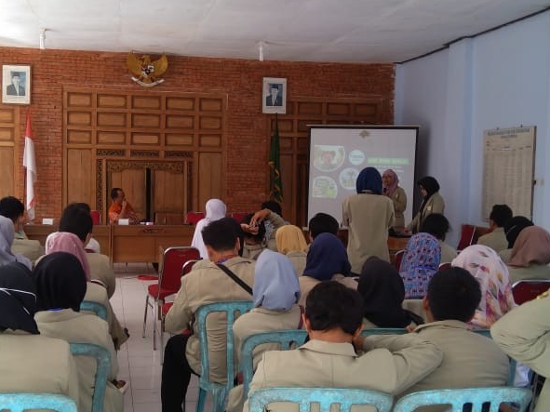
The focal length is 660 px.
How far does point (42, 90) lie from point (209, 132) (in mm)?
2745

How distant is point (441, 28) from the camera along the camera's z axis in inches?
340

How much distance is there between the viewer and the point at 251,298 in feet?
11.9

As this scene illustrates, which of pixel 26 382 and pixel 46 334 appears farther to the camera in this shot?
pixel 46 334

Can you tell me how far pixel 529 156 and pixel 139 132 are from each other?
5.87m

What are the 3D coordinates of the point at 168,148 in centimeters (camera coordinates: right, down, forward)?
(-175, -95, 1082)

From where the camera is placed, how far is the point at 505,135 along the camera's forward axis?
27.8ft

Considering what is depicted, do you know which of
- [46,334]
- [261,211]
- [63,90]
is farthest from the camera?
[63,90]

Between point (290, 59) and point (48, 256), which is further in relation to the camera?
point (290, 59)

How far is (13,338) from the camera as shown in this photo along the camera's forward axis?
200 cm

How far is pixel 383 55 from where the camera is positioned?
10638mm

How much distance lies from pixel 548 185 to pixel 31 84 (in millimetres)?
7469

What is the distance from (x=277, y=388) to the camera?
6.33 ft

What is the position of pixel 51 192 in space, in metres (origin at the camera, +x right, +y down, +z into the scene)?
(-3.56, -0.22, 10.35)

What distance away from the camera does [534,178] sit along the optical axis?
7.85 m

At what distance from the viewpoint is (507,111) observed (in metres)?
8.47

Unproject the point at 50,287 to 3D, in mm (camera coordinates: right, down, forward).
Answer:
(-960, 351, 2775)

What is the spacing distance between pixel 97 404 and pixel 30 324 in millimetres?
555

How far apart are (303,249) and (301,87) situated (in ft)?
22.0

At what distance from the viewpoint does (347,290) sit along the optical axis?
85.9 inches

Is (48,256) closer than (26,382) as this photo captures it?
No

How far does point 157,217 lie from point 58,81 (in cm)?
266

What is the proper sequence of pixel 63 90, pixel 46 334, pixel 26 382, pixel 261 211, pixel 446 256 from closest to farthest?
pixel 26 382, pixel 46 334, pixel 446 256, pixel 261 211, pixel 63 90
